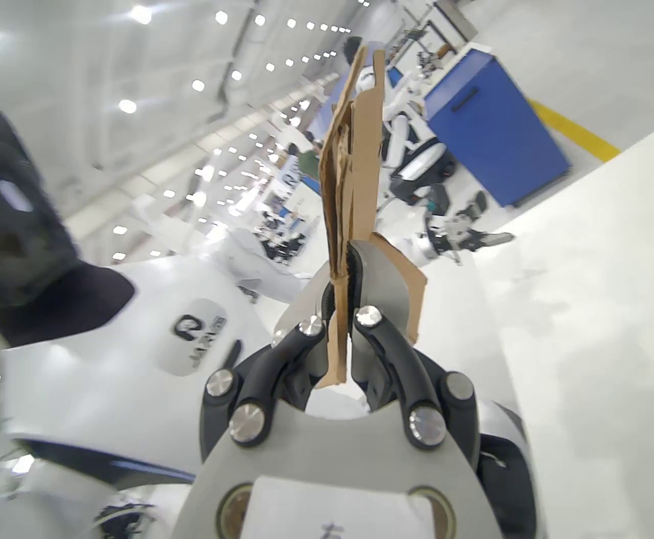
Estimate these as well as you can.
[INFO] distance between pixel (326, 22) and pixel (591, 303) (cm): 767
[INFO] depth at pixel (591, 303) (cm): 42
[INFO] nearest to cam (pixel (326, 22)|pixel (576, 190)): pixel (576, 190)
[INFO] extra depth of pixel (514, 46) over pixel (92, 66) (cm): 44
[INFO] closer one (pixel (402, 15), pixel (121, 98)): pixel (121, 98)
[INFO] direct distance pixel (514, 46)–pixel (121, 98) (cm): 557
